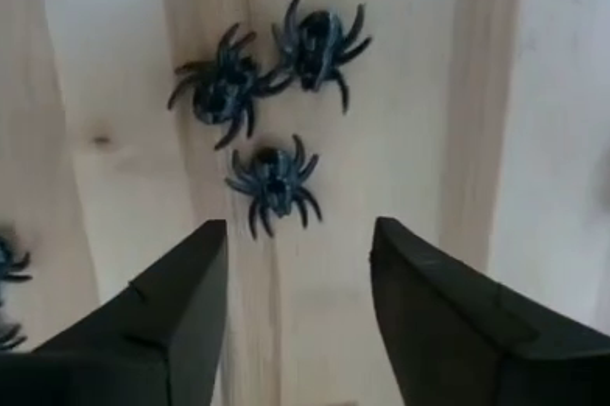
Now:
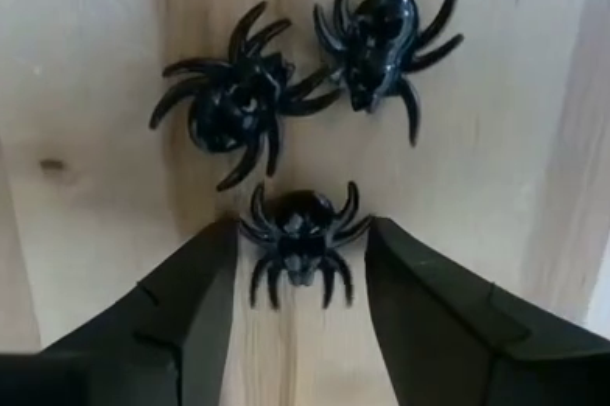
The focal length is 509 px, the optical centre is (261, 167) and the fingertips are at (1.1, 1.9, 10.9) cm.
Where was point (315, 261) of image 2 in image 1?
[288, 196]
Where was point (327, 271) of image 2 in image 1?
[299, 201]
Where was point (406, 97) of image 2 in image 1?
[339, 80]
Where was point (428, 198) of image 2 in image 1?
[361, 149]
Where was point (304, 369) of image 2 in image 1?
[287, 284]
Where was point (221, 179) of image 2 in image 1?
[217, 142]
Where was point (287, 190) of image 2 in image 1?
[259, 148]
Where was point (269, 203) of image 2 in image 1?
[250, 158]
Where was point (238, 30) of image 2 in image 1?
[222, 43]
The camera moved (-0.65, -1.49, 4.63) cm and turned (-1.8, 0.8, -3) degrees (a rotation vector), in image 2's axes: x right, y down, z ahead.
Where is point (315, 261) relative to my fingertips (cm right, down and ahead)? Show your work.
In image 1: (288, 196)
Lens distortion: small
Without the rotation = (288, 196) rotated by (1.8, -0.8, 3) degrees = (280, 181)
Shift in y = 181 - 261 = -80 px
Pixels from centre = 181 - 167 = 14 px
Depth = (focal length * move down - pixels from centre * move ahead) / shift = (509 * (-1.49) - 14 * 4.63) / (-80) = (-758.41 - 64.82) / (-80) = -823.23 / (-80) = 10.3 cm
Right of the camera = (x - centre x) * depth / focal length = (315 - 261) * 10.3 / 509 = 1.1 cm
Down from the camera = (y - centre y) * depth / focal length = (261 - 167) * 10.3 / 509 = 1.9 cm
From the fingertips = (right, down, depth) - fingertips = (1.1, 1.9, 10.3) - (1.1, 1.9, 10.9) = (0.0, 0.0, -0.6) cm
Between the fingers? yes
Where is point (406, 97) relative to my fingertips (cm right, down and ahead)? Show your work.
In image 1: (339, 80)
Lens distortion: small
Without the rotation = (339, 80) rotated by (1.8, -0.8, 3) degrees = (337, 68)
Shift in x = 337 - 406 = -69 px
Pixels from centre = 337 - 261 = 76 px
Depth = (focal length * move right - pixels from centre * move ahead) / shift = (509 * (-0.65) - 76 * 4.63) / (-69) = (-330.85 - 351.88) / (-69) = -682.73 / (-69) = 9.9 cm
Right of the camera = (x - centre x) * depth / focal length = (406 - 261) * 9.9 / 509 = 2.8 cm
Down from the camera = (y - centre y) * depth / focal length = (97 - 167) * 9.9 / 509 = -1.4 cm
From the fingertips = (right, down, depth) - fingertips = (2.8, -1.4, 9.9) - (1.1, 1.9, 10.9) = (1.7, -3.3, -1.0) cm
Between the fingers? no
